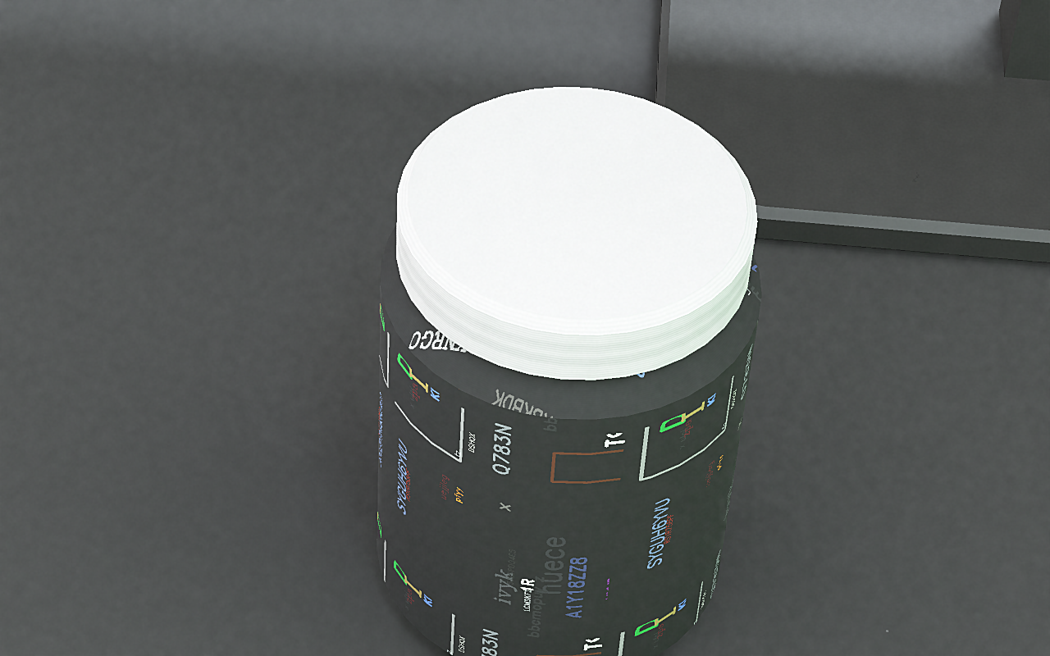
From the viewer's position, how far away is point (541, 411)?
18.23 inches

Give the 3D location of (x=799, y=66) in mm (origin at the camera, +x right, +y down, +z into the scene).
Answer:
(65, -62, 642)

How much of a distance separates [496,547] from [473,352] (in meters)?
0.046

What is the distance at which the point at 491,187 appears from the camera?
0.473 meters

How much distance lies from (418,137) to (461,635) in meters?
0.158

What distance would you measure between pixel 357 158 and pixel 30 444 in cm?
11.2

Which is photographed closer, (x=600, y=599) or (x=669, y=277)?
(x=669, y=277)

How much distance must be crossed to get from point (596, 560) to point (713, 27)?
199 millimetres

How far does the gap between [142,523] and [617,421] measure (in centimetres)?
12.7

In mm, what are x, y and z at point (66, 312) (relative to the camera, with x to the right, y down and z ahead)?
(-100, -3, 587)

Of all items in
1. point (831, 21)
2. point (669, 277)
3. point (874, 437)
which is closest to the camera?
point (669, 277)

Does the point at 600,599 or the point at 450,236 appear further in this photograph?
the point at 600,599

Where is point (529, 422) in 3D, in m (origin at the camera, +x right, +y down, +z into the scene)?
(0.001, 0.016, 0.465)

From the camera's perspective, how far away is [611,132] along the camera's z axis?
1.592 ft

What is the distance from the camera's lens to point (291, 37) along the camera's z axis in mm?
656

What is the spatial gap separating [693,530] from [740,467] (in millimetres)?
66

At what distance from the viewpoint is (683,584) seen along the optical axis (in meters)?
0.511

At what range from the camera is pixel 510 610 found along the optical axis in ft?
1.647

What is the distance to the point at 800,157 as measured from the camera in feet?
2.031

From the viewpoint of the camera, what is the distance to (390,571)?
1.720ft

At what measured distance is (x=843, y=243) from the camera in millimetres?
611

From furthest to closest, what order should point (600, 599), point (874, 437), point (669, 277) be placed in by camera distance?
point (874, 437), point (600, 599), point (669, 277)
